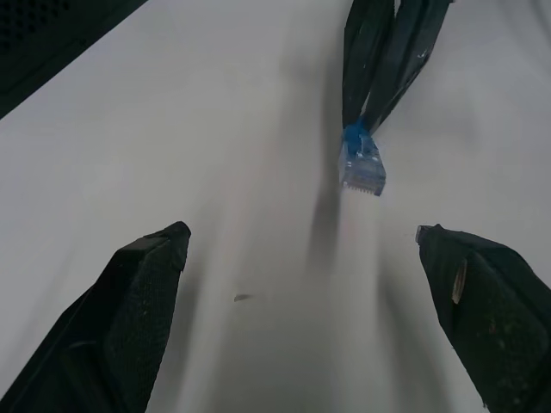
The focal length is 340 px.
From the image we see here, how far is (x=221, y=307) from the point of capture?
0.13 m

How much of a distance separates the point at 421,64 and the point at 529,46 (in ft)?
0.49

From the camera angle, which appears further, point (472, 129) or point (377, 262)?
point (472, 129)

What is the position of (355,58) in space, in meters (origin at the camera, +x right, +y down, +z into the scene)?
(0.029, -0.054, 0.121)

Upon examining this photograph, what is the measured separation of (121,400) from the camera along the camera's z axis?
6.3cm

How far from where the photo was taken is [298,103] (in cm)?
19.2

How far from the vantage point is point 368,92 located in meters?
0.12

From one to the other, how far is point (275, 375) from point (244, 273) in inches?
1.58

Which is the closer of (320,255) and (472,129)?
(320,255)

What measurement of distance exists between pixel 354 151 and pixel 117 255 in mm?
76

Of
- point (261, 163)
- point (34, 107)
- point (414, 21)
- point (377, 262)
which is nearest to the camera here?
point (414, 21)

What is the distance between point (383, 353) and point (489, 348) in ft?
0.17

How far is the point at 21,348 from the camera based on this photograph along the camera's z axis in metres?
0.13

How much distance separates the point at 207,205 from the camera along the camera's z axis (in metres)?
0.16

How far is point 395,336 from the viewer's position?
0.12m

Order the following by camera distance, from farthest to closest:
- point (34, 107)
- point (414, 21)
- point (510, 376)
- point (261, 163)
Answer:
1. point (34, 107)
2. point (261, 163)
3. point (414, 21)
4. point (510, 376)

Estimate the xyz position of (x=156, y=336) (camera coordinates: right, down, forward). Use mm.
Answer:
(-27, 29, 77)

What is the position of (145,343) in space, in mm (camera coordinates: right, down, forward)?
(-28, 29, 72)

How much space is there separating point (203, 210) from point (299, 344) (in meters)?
0.07

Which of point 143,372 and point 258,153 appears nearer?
point 143,372

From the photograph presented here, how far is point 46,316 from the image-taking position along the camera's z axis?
134mm

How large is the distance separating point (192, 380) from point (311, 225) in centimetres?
7.5

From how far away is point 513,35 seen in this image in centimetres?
21.3
